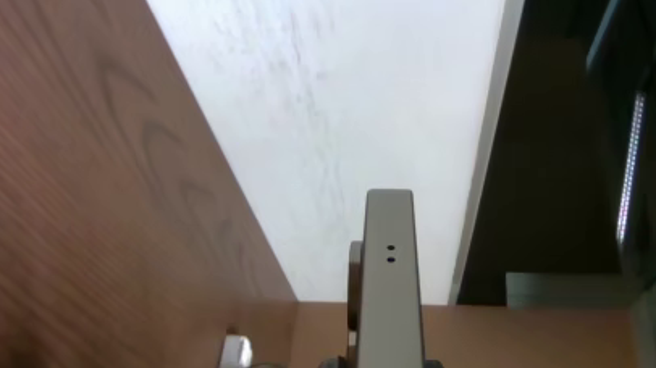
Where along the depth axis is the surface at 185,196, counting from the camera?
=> approximately 65.3 cm
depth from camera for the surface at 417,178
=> approximately 77.5 cm
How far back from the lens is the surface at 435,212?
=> approximately 85.4 cm
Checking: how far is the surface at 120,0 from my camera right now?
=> approximately 50.8 cm
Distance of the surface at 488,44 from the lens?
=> approximately 54.1 cm
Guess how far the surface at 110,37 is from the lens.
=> approximately 49.5 cm
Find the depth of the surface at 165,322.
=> approximately 61.8 cm
